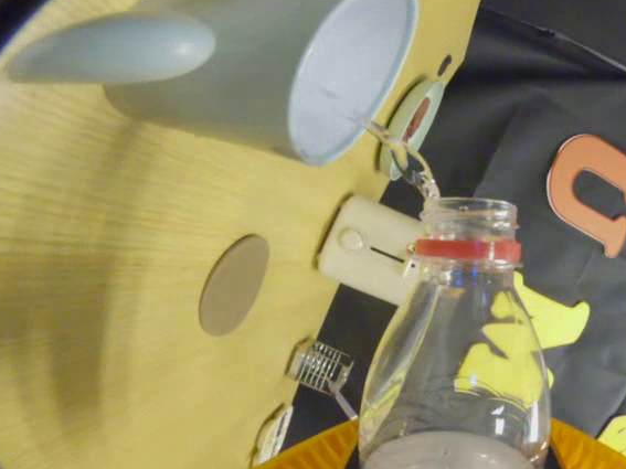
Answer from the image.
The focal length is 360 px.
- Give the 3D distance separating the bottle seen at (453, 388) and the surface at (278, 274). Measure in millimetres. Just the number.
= 381
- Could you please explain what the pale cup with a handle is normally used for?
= It is normally used for holding and drinking beverages such as water, tea or coffee.
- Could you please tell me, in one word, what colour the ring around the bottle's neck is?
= Red
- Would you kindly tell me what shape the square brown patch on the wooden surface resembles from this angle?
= The brown patch is actually rounded rather than square, and it looks like an oval from this angle.
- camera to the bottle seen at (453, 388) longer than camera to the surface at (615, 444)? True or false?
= False.
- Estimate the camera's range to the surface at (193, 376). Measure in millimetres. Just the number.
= 339
